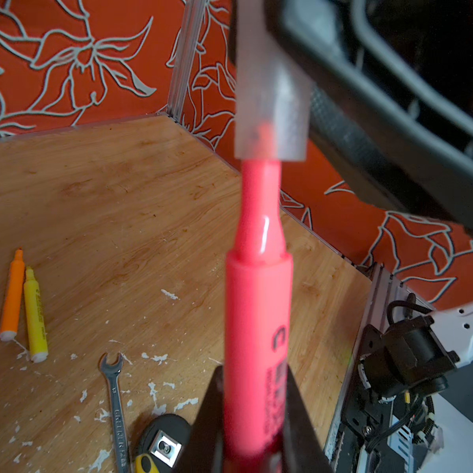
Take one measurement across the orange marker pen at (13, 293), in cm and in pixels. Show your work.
True size ≈ 11.7 cm
Opposite edges: (6, 341), (20, 248)
Size in the image = sqrt((20 - 6)^2 + (341 - 248)^2) = 94 px
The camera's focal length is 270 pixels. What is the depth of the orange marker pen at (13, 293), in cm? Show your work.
Distance from the camera = focal length * true size / size in the image = 270 * 11.7 / 94 = 33.6 cm
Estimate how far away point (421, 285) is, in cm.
66.9
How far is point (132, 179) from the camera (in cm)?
54.8
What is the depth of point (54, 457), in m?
0.257
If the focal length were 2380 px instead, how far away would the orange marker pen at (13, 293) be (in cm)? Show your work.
Distance from the camera = focal length * true size / size in the image = 2380 * 11.7 / 94 = 296.2 cm
